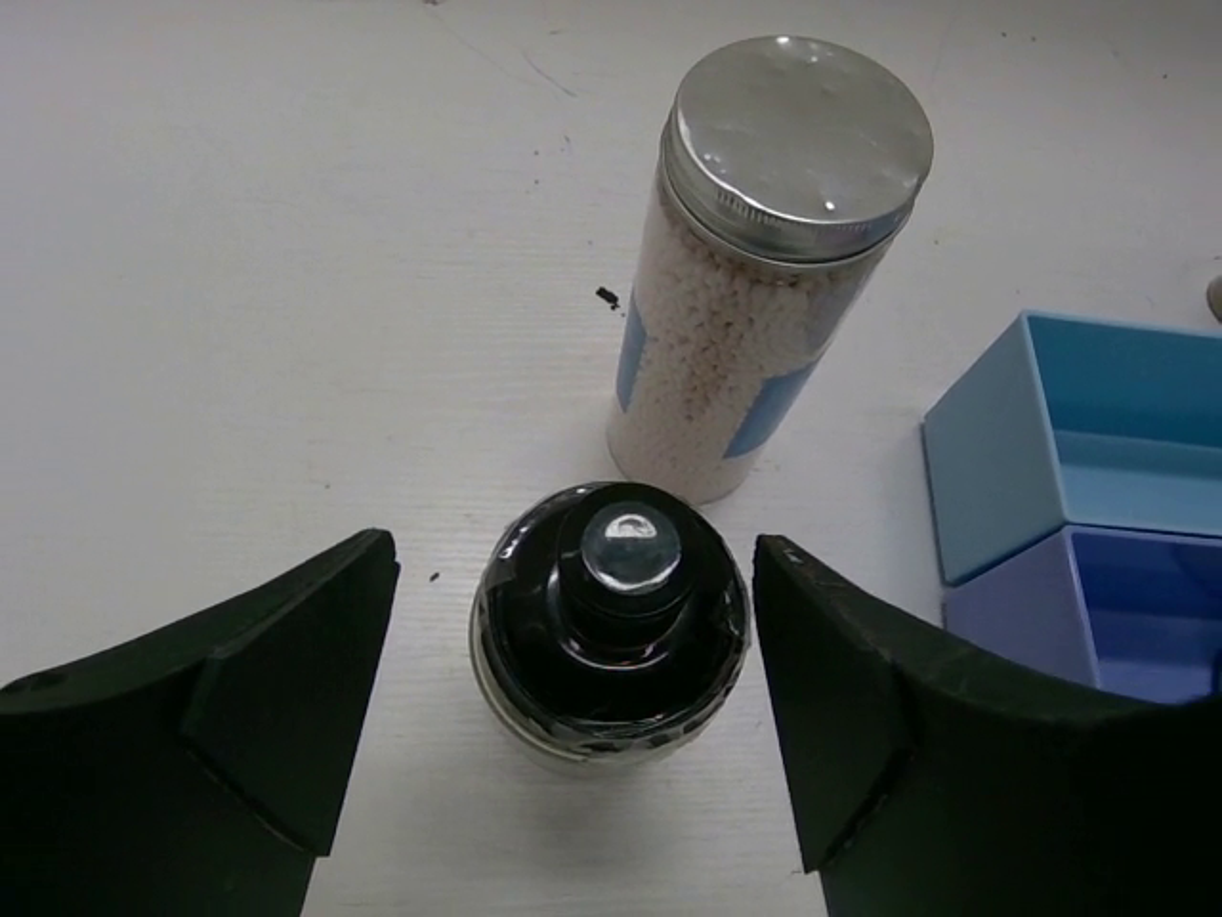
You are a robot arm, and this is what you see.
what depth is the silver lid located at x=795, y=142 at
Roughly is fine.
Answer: approx. 16 centimeters
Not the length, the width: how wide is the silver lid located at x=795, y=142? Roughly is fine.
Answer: approx. 5 centimeters
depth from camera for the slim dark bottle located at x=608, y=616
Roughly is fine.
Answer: approx. 12 centimeters
